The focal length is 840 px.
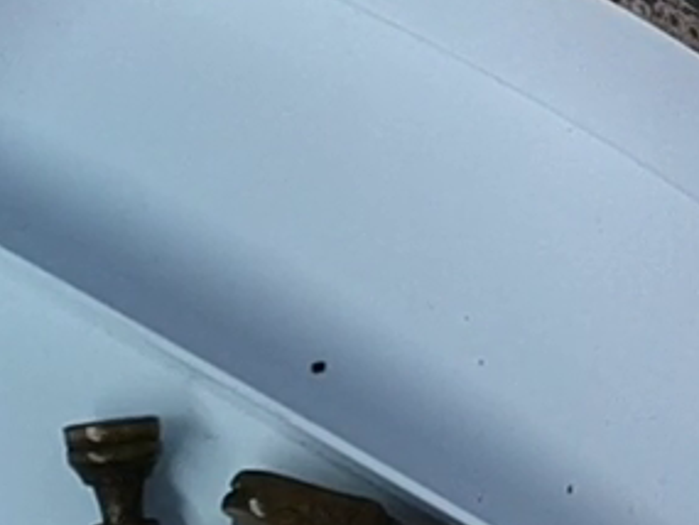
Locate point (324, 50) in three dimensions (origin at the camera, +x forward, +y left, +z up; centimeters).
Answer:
(15.9, 0.4, 4.1)

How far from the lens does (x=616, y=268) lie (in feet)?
0.50

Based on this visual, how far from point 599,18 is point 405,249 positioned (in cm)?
5.3

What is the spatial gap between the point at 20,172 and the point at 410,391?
8.2 centimetres

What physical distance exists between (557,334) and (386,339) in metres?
0.03

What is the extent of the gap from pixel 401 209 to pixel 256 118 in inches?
1.23

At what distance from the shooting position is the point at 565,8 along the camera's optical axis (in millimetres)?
131

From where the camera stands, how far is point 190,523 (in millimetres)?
134

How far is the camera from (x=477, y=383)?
0.14m

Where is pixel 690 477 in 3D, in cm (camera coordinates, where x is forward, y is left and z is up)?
(14.4, -6.4, -3.7)

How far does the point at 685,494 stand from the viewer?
143 millimetres

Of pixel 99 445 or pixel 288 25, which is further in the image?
pixel 288 25

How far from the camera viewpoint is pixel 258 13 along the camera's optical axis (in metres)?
0.16

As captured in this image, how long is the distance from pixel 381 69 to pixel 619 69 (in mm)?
45

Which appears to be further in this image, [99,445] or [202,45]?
[202,45]

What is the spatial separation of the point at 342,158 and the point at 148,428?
0.06 m

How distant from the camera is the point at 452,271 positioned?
0.491ft

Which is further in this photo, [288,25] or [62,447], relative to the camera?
[288,25]

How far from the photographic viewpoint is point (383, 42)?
0.16 metres

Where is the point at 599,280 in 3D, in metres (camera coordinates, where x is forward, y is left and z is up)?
(0.152, -0.046, -0.002)

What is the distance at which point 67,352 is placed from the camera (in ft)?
0.46
